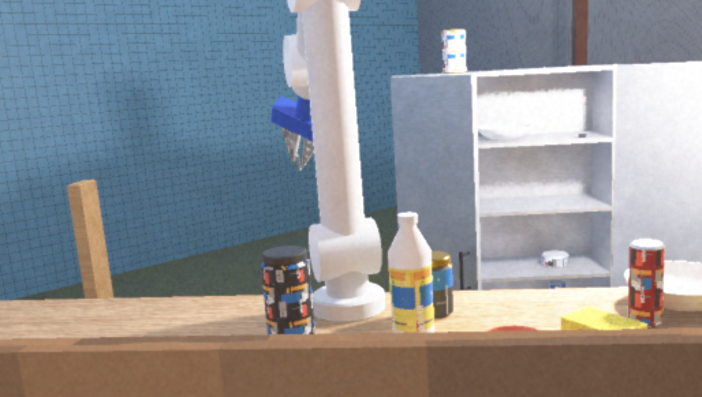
Query: distance from camera to the jar at pixel (287, 291) (centimeters)?
Result: Close to 109.0 cm.
Query: the camera and the can at pixel (646, 281) more than 140 cm apart?
Result: nope
Query: camera to the bowl at pixel (698, 284) distance pls
[centimeters]
Result: Around 120.4 cm.
Query: What is the distance between the camera and the spot at pixel (362, 318) (centimeters)?
Result: Close to 119.1 cm.
Query: Which sits in front relative to the camera, the spot at pixel (92, 358) or the spot at pixel (458, 296)?
Result: The nearer one is the spot at pixel (92, 358).
